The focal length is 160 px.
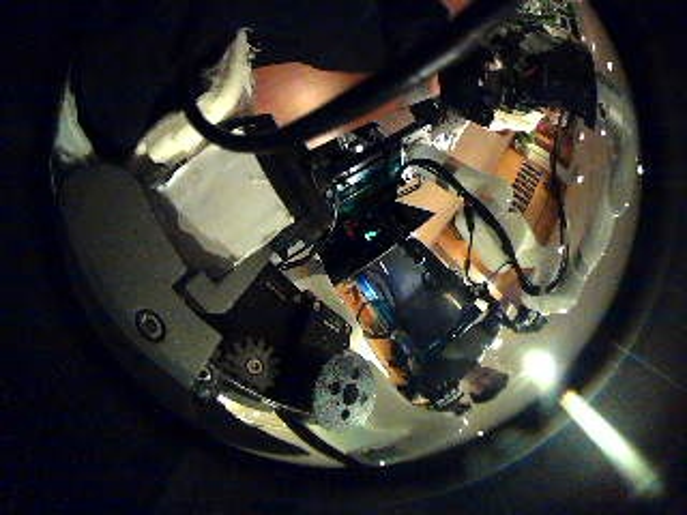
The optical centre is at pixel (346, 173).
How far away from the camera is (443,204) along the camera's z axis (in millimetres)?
2979

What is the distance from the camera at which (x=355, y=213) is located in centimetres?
51.7

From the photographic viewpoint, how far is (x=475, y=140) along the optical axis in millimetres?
2434

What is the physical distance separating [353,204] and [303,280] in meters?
0.265

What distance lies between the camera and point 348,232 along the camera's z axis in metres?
0.531

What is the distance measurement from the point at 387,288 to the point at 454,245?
14.693 ft

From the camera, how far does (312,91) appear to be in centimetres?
23.0

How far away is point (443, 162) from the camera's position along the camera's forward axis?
403 mm

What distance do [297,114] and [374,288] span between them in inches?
32.31

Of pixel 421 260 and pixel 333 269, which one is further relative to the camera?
pixel 333 269

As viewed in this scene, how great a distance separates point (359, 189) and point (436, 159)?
0.775 feet

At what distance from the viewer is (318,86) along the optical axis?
0.231m

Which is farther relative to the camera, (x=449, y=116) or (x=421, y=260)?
(x=449, y=116)

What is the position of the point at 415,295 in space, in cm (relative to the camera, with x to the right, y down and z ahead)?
(33.4, 58.5, 62.7)

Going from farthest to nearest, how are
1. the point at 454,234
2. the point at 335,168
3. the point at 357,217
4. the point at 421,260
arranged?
the point at 454,234 → the point at 357,217 → the point at 335,168 → the point at 421,260

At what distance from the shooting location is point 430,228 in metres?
3.342

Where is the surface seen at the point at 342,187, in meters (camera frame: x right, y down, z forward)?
(-0.009, 0.038, 0.434)

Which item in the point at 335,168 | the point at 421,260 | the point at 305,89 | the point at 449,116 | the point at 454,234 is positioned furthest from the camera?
the point at 454,234

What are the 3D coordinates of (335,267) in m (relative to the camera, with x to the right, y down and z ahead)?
(-0.029, 0.271, 0.430)

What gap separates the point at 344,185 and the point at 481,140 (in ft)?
11.679

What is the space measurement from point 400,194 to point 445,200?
2975mm

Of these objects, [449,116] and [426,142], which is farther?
[449,116]

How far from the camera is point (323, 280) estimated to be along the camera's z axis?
0.290 m
